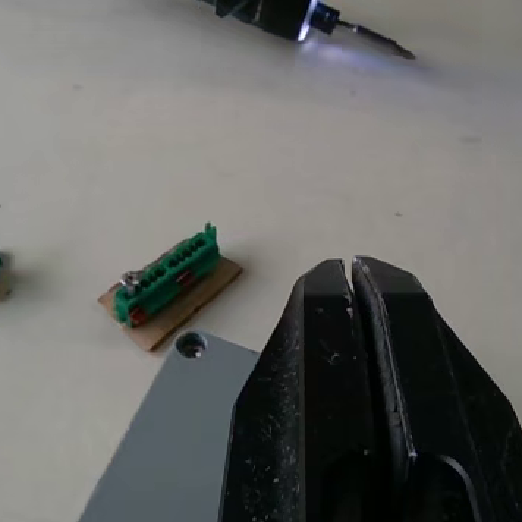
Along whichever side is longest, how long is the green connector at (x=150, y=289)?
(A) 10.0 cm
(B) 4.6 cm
B
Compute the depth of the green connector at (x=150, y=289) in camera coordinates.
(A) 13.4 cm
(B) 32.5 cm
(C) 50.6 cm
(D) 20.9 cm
D
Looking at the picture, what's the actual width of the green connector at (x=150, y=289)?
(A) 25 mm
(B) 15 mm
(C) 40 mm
B
